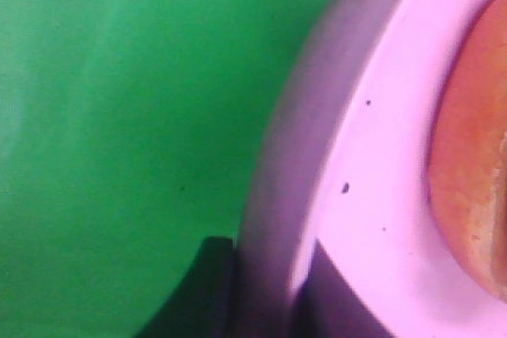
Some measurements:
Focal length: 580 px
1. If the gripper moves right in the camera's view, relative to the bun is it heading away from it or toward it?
toward it
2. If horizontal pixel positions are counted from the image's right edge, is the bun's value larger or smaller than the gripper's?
smaller
